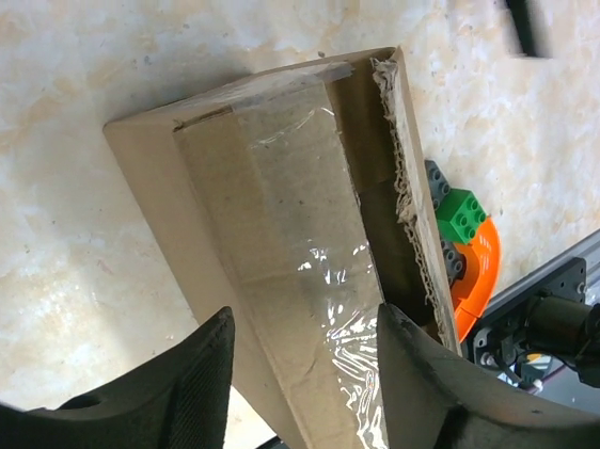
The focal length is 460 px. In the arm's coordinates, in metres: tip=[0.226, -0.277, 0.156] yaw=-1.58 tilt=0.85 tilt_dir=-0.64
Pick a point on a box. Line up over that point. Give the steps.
Box: at (271, 165)
Going straight down, the gripper lands at: (283, 302)
Offset right in the picture ~ -0.009 m
Offset up in the picture ~ 0.047 m
Picture right, in the arm's axes = (cos(yaw), sin(yaw)) = (cos(-1.58), sin(-1.58)) = (-0.009, -1.000)
Picture up, in the arm's axes = (-sin(yaw), cos(yaw)) = (1.000, -0.009)
Move = offset right * picture right + offset up * picture up = -0.009 * (-0.009, -1.000) + 0.047 * (1.000, -0.009) = (0.047, 0.009) m
Goal = tip + move = (0.226, -0.277) + (0.047, 0.009) = (0.273, -0.268) m
Length of the move = sqrt(0.047**2 + 0.009**2) = 0.048 m
Lined up before the move (within 0.02 m)? 0.048 >= 0.02, so no
